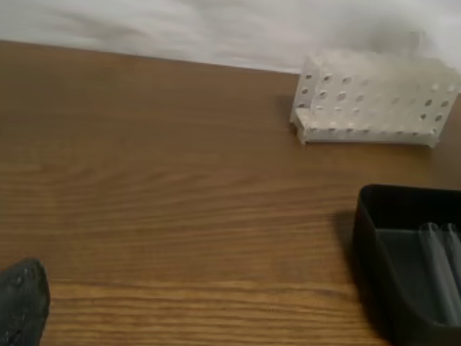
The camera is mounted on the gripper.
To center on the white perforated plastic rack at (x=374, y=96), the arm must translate right.
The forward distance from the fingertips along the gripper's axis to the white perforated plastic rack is thirty-nine centimetres.
